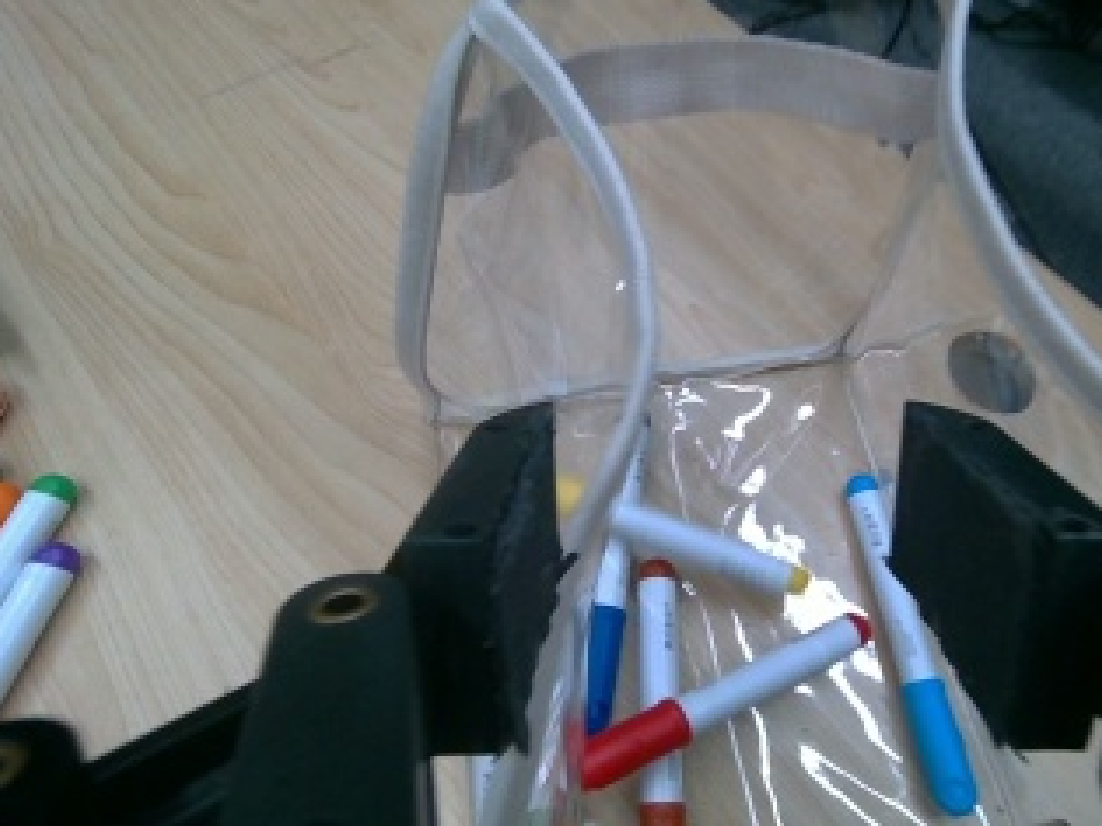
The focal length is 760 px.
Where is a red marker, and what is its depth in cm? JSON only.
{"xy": [645, 736], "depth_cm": 25.9}
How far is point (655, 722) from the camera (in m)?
0.262
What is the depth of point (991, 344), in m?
0.395
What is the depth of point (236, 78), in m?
0.430
